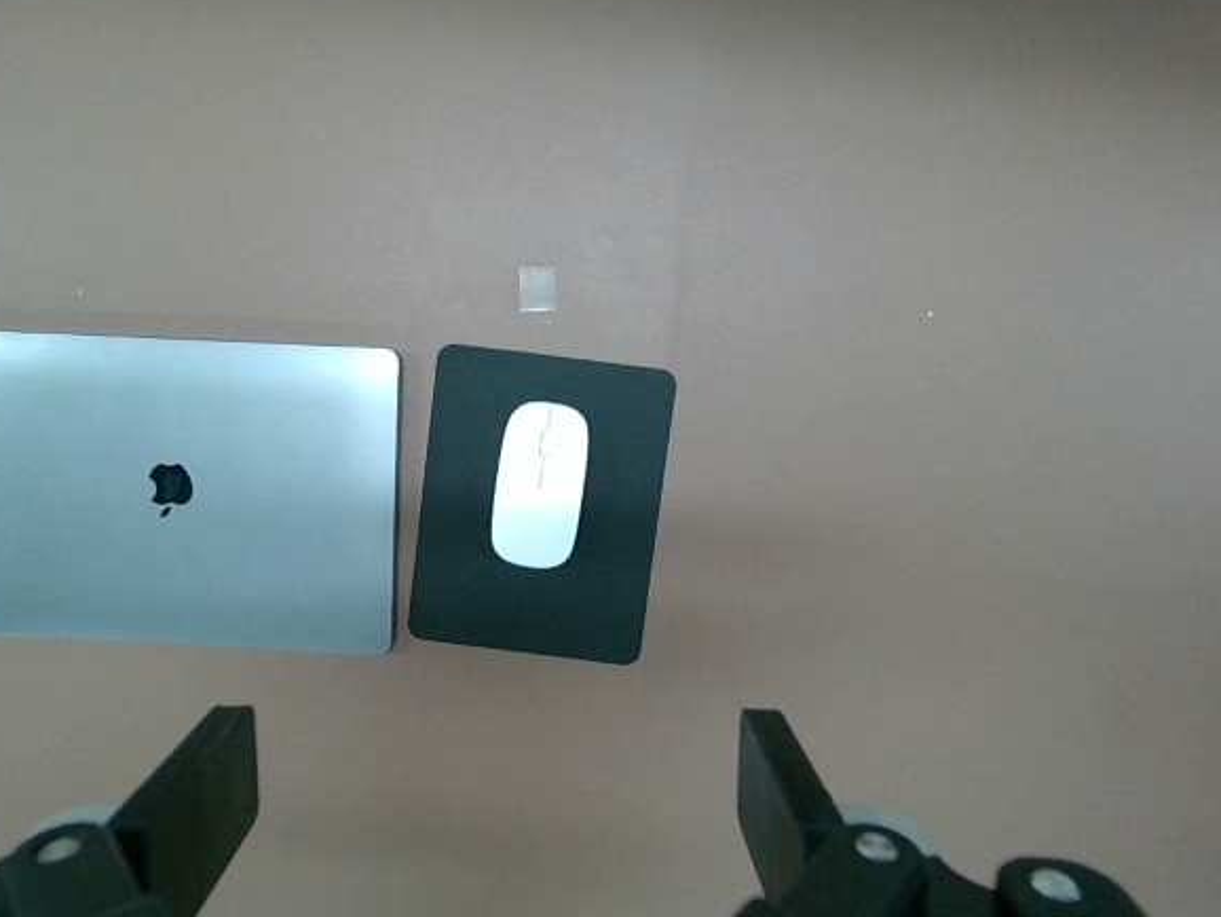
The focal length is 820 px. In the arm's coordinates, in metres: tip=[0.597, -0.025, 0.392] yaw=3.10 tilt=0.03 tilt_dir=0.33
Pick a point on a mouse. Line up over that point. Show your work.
Mouse: at (541, 457)
Spot straight below the gripper: (555, 451)
Gap right in the image ~ -0.010 m
Gap up in the image ~ -0.003 m
Image right, in the arm's axes = (cos(yaw), sin(yaw)) = (cos(3.10), sin(3.10)) = (-0.999, 0.042)
Image up, in the arm's axes = (-sin(yaw), cos(yaw)) = (-0.042, -0.999)
Move = gap right * image right + gap up * image up = -0.010 * (-0.999, 0.042) + (-0.003) * (-0.042, -0.999) = (0.010, 0.003) m
New position = tip + move = (0.597, -0.025) + (0.010, 0.003) = (0.607, -0.022) m
Length of the move = sqrt(0.010**2 + 0.003**2) = 0.010 m
Already lined up (within 0.02 m)? 0.010 < 0.02, so yes
